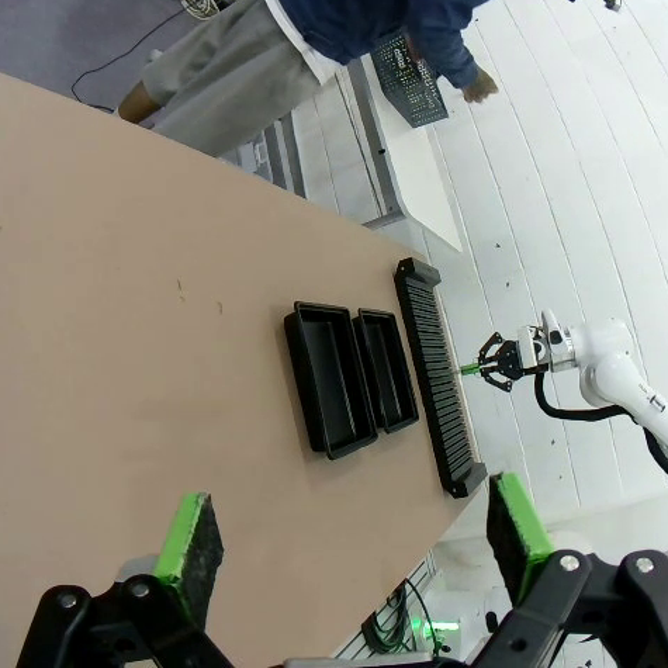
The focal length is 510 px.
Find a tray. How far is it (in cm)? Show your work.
Position in the image: (350, 421)
Edges: (313, 304), (347, 452)
Apparent size = √((347 - 313)² + (452 - 304)²) = 152 px
Actual size ≈ 18.7 cm
Depth = focal length · actual size / apparent size = 510 · 18.7 / 152 = 62.7 cm
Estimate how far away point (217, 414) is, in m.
0.459
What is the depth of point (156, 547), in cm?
35.0
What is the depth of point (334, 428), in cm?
63.6
